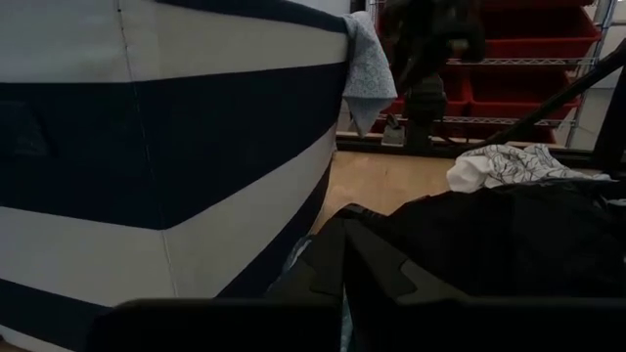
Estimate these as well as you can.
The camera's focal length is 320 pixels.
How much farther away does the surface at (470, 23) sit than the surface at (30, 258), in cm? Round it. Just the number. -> 22
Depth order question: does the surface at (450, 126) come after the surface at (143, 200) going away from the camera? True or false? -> true
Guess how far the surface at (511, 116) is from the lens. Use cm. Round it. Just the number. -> 177
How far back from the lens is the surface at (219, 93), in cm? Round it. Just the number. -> 14
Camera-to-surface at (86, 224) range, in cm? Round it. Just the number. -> 15
